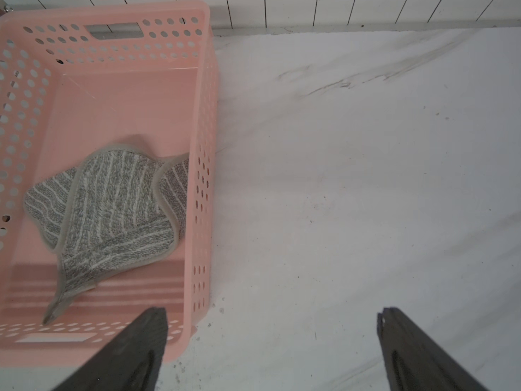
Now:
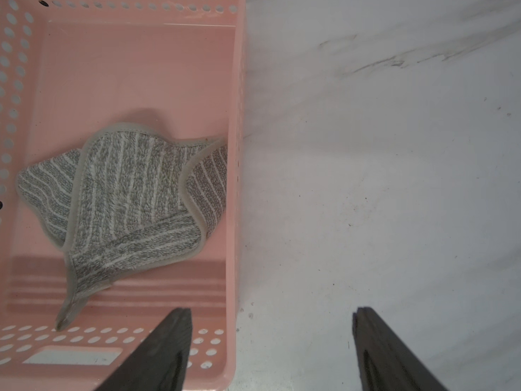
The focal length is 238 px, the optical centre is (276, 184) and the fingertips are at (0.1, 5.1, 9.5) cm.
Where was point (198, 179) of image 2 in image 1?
[170, 182]
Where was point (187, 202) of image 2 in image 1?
[163, 206]
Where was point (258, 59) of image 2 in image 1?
[228, 90]
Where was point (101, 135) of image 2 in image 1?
[95, 155]
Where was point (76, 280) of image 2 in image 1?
[65, 281]
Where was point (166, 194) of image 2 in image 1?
[146, 200]
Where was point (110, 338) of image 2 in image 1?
[89, 328]
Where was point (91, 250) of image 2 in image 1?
[80, 254]
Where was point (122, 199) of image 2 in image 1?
[108, 205]
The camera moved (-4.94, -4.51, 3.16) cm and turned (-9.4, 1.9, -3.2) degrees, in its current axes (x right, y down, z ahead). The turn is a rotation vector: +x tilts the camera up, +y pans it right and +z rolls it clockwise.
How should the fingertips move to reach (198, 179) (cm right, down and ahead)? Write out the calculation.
Same point in image 1: (170, 182)
Lens distortion: small
With the camera's turn undone = (170, 182) rotated by (9.4, -1.9, 3.2) degrees = (160, 136)
Shift in y = 136 − 179 = -43 px
Pixels from centre = 136 − 184 = -48 px
Depth = (focal length × move down − pixels from centre × move ahead) / shift = (238 × (-4.51) − (-48) × 3.16) / (-43) = (-1073.38 − (-151.68)) / (-43) = -921.7 / (-43) = 21.4 cm
Right of the camera = (x − centre x) × depth / focal length = (198 − 276) × 21.4 / 238 = -7.0 cm
Down from the camera = (y − centre y) × depth / focal length = (179 − 184) × 21.4 / 238 = -0.4 cm
Offset = (right, down, depth) − fingertips = (-7.0, -0.4, 21.4) − (0.1, 5.1, 9.5) = (-7.1, -5.5, 11.9) cm
If I closed now, would that point be between the fingertips? no
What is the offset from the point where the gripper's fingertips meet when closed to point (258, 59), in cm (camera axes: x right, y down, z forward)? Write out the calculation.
Same point in image 1: (228, 90)
Lens distortion: small
With the camera's turn undone = (228, 90) rotated by (9.4, -1.9, 3.2) degrees = (222, 37)
Shift in x = 222 − 258 = -36 px
Pixels from centre = 222 − 276 = -54 px
Depth = (focal length × move right − pixels from centre × move ahead) / shift = (238 × (-4.94) − (-54) × 3.16) / (-36) = (-1175.72 − (-170.64)) / (-36) = -1005.08 / (-36) = 27.9 cm
Right of the camera ≈ -2.1 cm
Down from the camera ≈ -13.7 cm
Offset = (right, down, depth) − fingertips = (-2.1, -13.7, 27.9) − (0.1, 5.1, 9.5) = (-2.2, -18.8, 18.4) cm
If I closed now, would that point be between the fingertips? no
